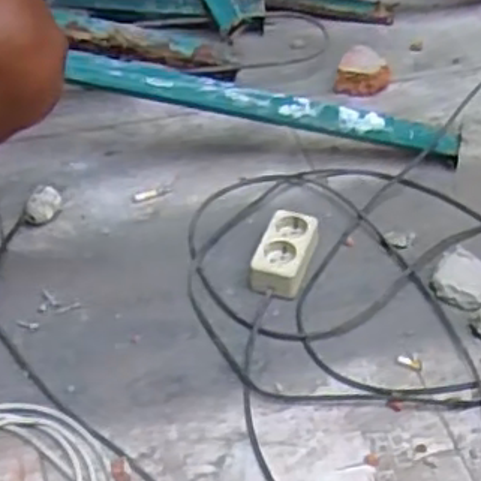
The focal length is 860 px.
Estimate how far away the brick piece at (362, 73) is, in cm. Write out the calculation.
Edge pixels: (336, 70), (391, 70)
Physical size ≈ 8.0 cm
Size in pixels = 391 − 336 = 55 px
Depth = focal length × physical size / size in pixels = 860 × 8.0 / 55 = 125.1 cm
